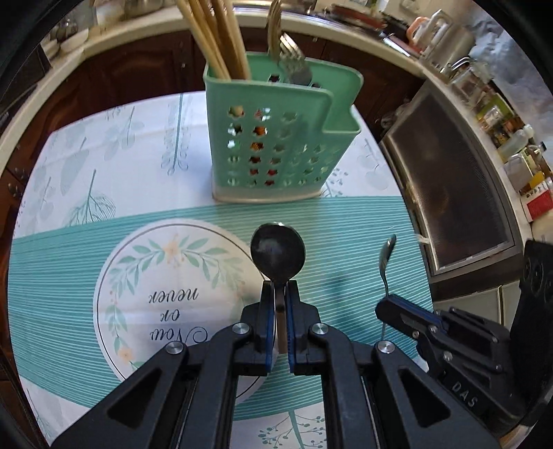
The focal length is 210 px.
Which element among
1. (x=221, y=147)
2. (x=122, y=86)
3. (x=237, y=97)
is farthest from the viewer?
(x=122, y=86)

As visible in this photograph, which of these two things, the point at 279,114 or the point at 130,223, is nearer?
the point at 279,114

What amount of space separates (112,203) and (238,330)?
0.23 meters

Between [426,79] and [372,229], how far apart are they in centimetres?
68.9

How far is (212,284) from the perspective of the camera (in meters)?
0.19

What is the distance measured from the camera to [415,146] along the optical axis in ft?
1.99

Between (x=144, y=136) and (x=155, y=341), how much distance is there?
262 mm

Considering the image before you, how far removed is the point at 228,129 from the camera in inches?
5.46

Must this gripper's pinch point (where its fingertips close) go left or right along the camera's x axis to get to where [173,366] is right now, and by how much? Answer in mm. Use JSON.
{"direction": "left", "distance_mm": 34}

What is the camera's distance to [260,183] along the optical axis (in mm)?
206

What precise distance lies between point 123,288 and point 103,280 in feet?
0.09

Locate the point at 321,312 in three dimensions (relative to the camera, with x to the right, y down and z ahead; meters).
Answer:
(0.045, 0.079, 0.203)

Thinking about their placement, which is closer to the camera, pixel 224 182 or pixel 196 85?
pixel 224 182

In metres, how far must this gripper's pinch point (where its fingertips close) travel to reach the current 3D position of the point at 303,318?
0.04

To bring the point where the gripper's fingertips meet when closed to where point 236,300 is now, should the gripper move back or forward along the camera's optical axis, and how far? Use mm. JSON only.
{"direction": "forward", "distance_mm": 62}

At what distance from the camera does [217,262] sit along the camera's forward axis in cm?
20.1

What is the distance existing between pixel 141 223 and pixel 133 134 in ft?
0.51

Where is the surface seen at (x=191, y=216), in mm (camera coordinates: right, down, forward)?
(-89, -18, 213)

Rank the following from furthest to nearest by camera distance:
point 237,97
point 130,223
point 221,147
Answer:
point 130,223 → point 221,147 → point 237,97

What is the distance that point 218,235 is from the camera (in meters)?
0.21

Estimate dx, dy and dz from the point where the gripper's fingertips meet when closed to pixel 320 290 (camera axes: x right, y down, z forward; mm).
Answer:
(45, 23, 80)

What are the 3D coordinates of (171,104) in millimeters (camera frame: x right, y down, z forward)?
(-171, -213, 272)

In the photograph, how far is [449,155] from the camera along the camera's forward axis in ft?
1.53

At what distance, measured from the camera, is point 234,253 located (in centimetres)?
20.8

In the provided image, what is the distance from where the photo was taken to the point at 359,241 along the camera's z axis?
0.24m

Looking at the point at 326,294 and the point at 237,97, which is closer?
the point at 237,97

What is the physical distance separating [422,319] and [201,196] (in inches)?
9.27
